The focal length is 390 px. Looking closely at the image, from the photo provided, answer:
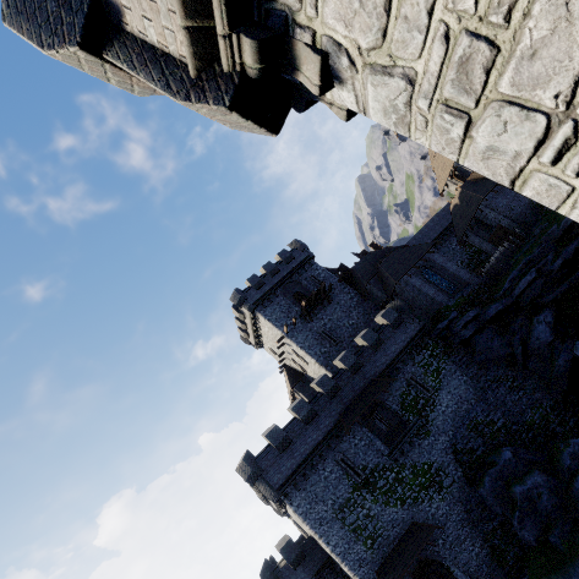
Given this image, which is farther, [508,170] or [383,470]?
[383,470]

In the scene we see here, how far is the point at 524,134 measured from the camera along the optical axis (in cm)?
253

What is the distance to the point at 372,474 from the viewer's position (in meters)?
29.6

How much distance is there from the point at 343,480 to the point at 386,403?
7224 mm

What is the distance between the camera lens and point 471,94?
103 inches

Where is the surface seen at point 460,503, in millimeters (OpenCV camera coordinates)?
(12623, 15911, 28484)

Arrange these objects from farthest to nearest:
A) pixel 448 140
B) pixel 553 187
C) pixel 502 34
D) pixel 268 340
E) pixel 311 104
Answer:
1. pixel 268 340
2. pixel 311 104
3. pixel 448 140
4. pixel 553 187
5. pixel 502 34

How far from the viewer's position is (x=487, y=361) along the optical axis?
112 feet

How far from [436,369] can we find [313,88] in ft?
113

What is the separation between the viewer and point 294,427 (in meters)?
31.2

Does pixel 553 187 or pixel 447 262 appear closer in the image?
pixel 553 187

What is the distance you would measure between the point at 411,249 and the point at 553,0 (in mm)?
42008

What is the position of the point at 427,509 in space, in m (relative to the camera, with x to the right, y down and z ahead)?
(10.16, 16.31, 28.27)

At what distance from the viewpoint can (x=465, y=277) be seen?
39.3 metres

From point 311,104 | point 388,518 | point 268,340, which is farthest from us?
point 268,340

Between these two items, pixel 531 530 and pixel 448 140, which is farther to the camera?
pixel 531 530

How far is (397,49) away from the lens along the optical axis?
277 centimetres

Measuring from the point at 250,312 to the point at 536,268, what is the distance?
27.5 metres

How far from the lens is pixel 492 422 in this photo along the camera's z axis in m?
31.2

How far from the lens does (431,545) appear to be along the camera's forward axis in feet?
86.3

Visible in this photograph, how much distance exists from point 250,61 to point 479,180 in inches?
1821

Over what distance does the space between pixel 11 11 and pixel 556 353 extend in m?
37.3

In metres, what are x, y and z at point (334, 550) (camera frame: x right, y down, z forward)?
(3.22, 18.64, 26.92)
